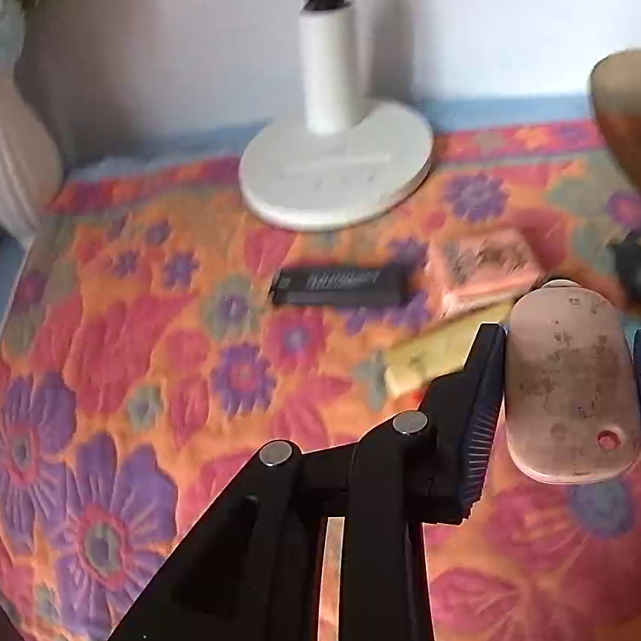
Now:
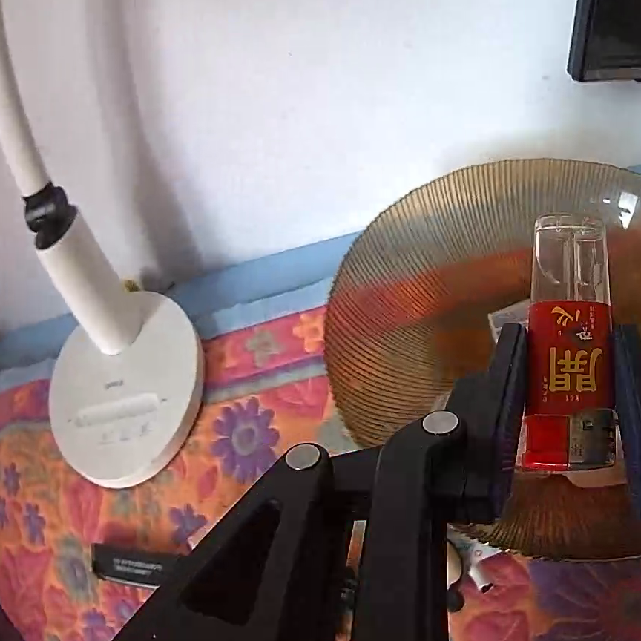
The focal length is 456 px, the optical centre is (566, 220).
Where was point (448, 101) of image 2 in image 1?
[638, 7]
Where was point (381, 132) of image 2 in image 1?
[589, 18]
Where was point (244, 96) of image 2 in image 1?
out of view
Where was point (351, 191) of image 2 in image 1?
[555, 58]
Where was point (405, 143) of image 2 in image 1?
[602, 31]
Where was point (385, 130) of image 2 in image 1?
[592, 17]
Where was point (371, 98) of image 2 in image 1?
out of view
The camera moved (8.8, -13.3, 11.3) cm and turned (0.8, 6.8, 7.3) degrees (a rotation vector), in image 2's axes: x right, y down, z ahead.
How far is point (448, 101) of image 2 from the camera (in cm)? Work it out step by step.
Match in image 1: (638, 7)
Lens distortion: too large to triangulate
Estimated depth ~ 34.3 cm
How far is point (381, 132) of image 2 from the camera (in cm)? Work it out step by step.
Match in image 1: (589, 18)
Lens distortion: too large to triangulate
Estimated depth ~ 32.7 cm
